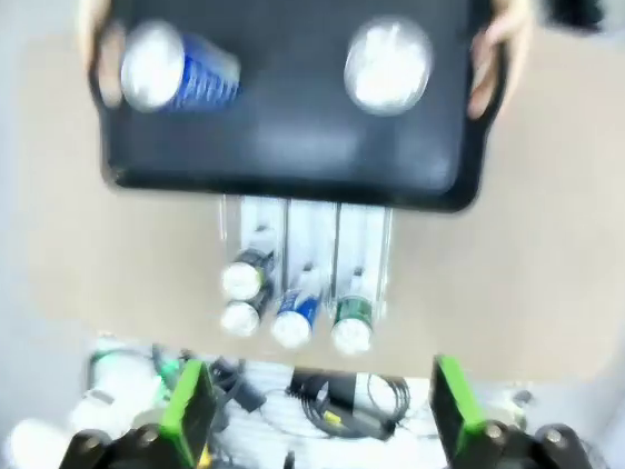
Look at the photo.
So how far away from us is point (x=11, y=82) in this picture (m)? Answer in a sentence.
It's roughly 1.53 m from the lens.

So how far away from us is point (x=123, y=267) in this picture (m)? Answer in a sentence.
It's roughly 0.68 m from the lens.

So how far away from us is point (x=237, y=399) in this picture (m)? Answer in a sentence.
It's roughly 0.88 m from the lens.

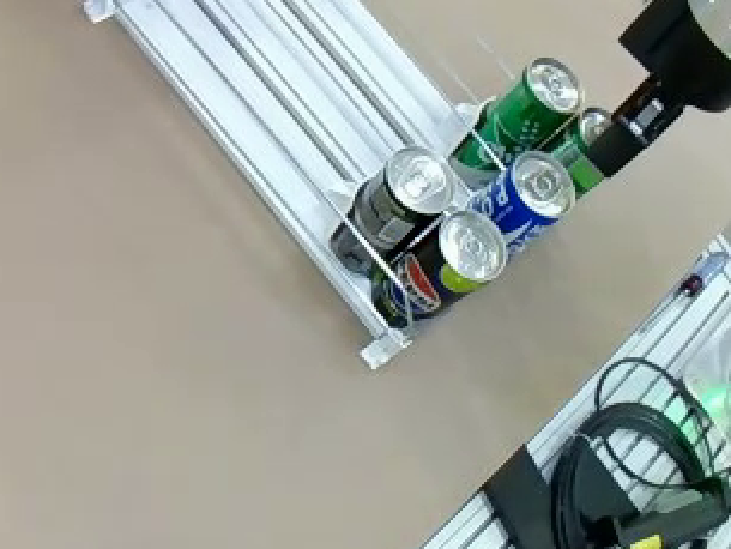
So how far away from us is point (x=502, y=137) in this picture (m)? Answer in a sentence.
It's roughly 0.68 m from the lens.

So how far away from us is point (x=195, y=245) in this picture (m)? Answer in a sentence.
It's roughly 0.64 m from the lens.

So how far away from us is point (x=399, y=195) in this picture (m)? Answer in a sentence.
It's roughly 0.57 m from the lens.

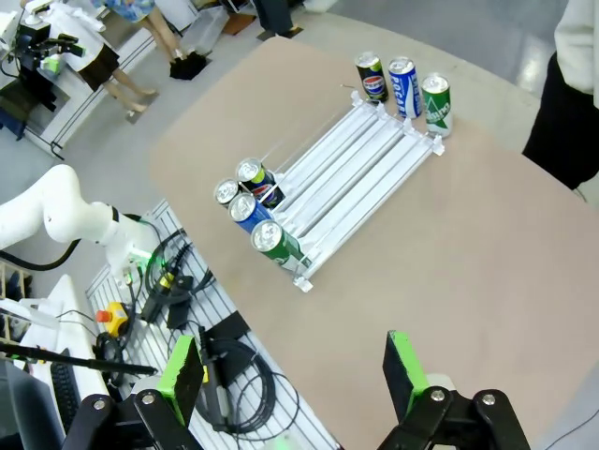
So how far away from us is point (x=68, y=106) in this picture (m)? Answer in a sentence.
It's roughly 3.13 m from the lens.

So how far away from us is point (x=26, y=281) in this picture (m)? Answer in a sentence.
It's roughly 2.65 m from the lens.

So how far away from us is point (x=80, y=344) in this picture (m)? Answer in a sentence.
It's roughly 0.90 m from the lens.

